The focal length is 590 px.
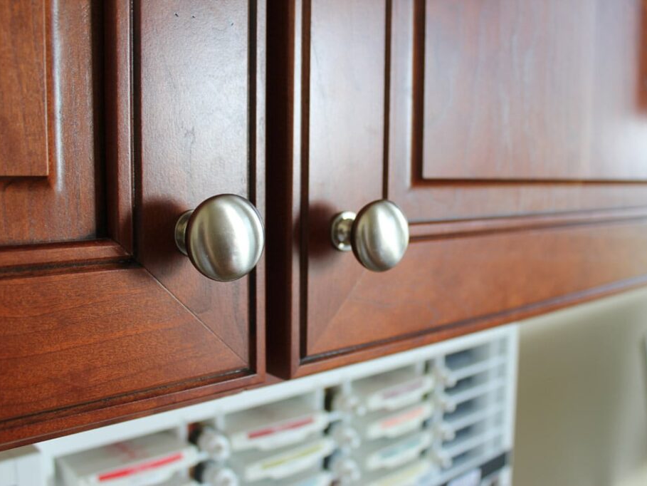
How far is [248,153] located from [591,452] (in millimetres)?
1197

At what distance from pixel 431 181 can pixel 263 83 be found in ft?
0.48

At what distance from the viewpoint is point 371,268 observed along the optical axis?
311 millimetres

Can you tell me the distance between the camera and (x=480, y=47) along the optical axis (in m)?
0.42

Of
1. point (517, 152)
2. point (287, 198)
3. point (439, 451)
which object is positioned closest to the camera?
point (287, 198)

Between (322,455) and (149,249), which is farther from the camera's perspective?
(322,455)

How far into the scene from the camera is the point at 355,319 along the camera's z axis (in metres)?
0.35

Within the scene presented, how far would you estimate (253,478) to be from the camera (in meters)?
0.51

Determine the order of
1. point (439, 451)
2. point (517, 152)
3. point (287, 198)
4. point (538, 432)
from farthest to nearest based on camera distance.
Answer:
point (538, 432), point (439, 451), point (517, 152), point (287, 198)

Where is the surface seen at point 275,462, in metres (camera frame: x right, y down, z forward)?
(-0.04, 0.19, 0.53)

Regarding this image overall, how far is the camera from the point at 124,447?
0.46 m

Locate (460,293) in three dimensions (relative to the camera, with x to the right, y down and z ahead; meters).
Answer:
(0.10, 0.04, 0.42)

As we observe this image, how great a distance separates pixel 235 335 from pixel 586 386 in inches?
43.3

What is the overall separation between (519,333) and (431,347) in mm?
468

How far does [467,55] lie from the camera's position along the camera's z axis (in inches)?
16.1

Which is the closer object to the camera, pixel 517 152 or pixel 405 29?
pixel 405 29

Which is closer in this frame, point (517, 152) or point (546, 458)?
point (517, 152)

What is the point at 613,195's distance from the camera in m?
0.57

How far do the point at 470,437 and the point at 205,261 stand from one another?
0.68 m

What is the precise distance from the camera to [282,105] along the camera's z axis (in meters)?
0.31

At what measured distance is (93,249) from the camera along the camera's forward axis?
0.25 meters

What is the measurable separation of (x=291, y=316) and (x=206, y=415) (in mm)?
207

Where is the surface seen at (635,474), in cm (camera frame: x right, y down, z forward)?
(72, 53, 136)
